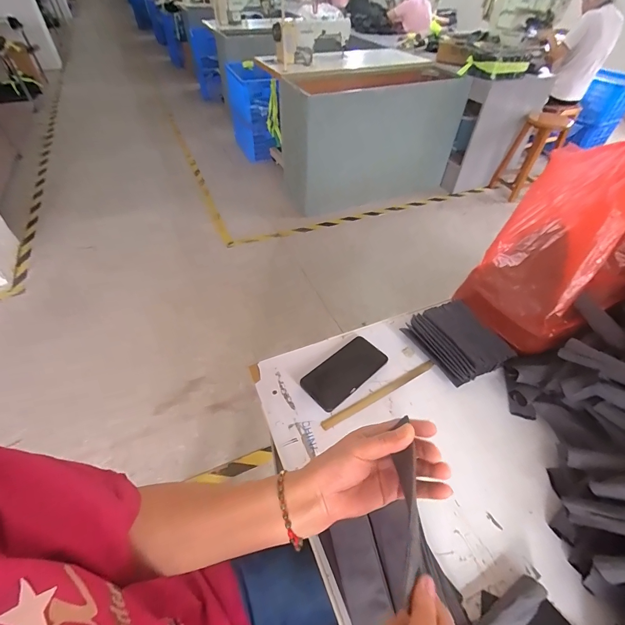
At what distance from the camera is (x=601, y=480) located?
435 millimetres

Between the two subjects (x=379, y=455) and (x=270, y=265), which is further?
(x=270, y=265)

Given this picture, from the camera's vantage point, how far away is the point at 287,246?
7.230 feet

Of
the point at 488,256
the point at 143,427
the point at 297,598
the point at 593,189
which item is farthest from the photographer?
the point at 143,427

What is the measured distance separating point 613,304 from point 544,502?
1.269ft

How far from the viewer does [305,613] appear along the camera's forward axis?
17.77 inches

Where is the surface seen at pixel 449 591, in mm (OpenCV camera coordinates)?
(167, 341, 404)

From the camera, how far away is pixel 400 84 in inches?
83.08

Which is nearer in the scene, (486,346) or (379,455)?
(379,455)

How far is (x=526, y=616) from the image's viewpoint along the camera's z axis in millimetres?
378

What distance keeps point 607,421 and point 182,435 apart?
4.402 ft

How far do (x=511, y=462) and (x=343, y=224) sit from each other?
77.11 inches

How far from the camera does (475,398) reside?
59.1cm

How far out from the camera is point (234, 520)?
0.32 metres

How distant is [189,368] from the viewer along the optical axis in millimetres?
1600

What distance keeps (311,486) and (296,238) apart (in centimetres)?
203.1

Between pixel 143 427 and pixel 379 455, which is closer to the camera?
pixel 379 455

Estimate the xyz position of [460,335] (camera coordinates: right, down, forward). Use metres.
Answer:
(0.292, 0.045, 0.653)

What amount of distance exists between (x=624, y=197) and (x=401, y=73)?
222.2 cm

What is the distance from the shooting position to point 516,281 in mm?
597

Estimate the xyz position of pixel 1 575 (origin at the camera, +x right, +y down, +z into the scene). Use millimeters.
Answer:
(-177, 150, 188)

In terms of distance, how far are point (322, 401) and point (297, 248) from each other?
171.3 centimetres

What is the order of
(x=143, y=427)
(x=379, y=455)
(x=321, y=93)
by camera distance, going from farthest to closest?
(x=321, y=93) > (x=143, y=427) > (x=379, y=455)
